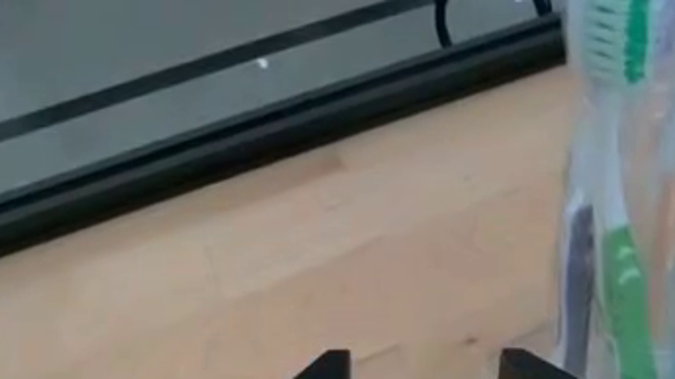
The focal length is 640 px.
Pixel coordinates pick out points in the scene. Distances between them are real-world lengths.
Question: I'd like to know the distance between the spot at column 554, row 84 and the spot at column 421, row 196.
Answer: approx. 10.1 centimetres

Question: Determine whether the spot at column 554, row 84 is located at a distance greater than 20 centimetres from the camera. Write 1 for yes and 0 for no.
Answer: 1

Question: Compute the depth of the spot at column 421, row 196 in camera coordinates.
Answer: approx. 29.4 centimetres

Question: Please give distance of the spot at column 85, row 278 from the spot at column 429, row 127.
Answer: approx. 17.6 centimetres

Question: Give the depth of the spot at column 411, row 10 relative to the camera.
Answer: approx. 174.4 centimetres

